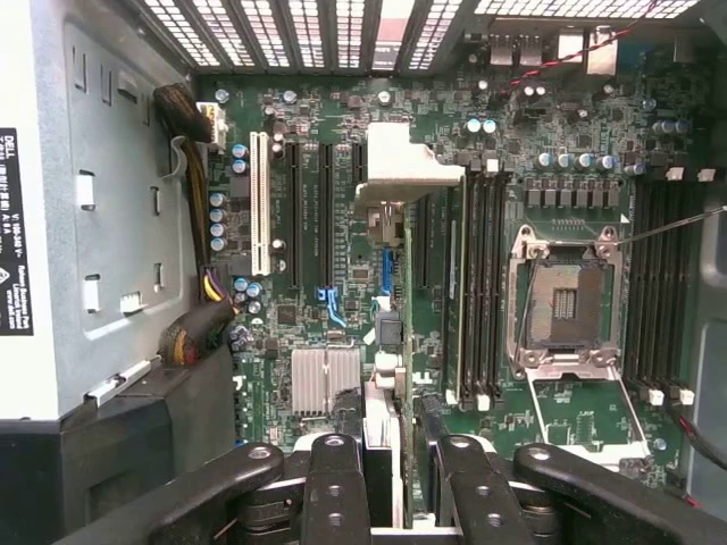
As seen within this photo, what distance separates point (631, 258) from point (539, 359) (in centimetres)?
9.1

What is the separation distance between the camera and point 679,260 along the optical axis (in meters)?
0.29

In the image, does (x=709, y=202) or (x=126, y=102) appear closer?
(x=126, y=102)

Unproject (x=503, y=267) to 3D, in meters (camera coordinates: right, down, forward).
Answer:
(0.092, -0.007, 0.290)

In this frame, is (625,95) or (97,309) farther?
(625,95)

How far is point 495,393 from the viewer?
0.931 ft

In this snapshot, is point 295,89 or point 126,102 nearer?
point 126,102

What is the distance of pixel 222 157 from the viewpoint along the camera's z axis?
0.906 ft

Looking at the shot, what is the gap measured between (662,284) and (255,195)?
0.27m

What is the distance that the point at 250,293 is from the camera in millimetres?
278

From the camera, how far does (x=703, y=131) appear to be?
0.939 ft

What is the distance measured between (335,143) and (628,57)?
0.621 ft

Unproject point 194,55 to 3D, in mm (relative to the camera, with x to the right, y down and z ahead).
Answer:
(-92, -122, 242)

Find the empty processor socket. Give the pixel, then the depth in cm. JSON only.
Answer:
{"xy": [565, 301], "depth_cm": 29.3}

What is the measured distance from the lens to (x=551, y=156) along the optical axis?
0.28 meters

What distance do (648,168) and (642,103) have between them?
1.64 inches

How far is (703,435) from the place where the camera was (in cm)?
29.3

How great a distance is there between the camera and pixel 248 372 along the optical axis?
0.956 ft
